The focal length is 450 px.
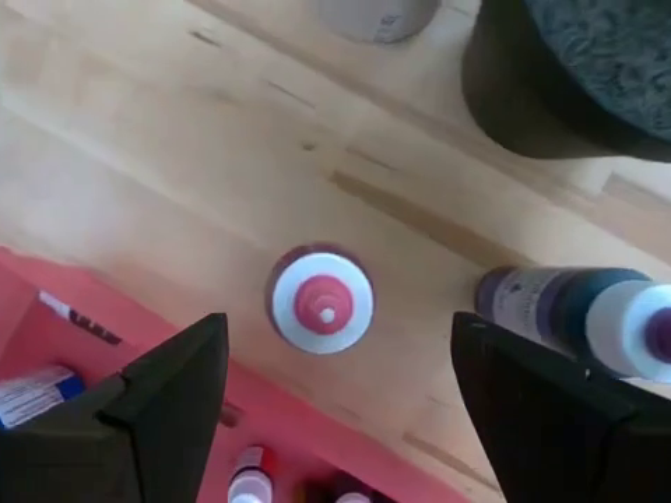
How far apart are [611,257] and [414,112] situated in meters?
0.118

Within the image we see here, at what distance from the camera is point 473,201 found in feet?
0.732

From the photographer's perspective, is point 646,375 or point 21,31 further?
point 21,31

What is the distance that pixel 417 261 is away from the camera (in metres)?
0.221

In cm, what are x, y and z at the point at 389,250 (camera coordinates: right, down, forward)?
(2.5, 0.0, 22.0)

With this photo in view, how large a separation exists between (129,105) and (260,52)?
0.069m

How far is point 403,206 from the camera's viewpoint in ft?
0.724

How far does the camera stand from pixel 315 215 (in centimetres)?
21.8

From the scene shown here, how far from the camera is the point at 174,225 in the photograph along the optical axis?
0.698 ft

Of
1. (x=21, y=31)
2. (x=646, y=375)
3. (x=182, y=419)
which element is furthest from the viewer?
(x=21, y=31)

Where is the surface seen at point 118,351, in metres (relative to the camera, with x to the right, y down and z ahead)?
(-0.104, 0.048, 0.209)

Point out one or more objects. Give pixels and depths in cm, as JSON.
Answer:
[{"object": "purple bottle", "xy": [589, 320], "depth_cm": 13.7}, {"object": "black pot", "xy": [631, 70], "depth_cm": 14.1}]

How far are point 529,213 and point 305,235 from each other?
0.356 feet

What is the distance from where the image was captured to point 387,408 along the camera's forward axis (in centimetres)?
21.7

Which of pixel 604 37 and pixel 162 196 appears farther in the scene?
pixel 162 196

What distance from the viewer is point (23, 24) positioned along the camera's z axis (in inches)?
8.25

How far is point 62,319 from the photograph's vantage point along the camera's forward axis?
0.207 m

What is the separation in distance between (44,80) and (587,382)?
0.819ft
